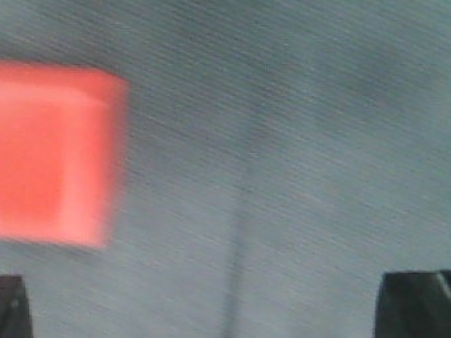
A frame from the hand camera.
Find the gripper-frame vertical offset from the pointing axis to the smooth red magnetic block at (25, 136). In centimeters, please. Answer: up 2 cm
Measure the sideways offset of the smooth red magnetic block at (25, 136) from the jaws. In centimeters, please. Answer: left 4 cm
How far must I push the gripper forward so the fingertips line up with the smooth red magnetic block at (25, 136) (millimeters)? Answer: 32 mm
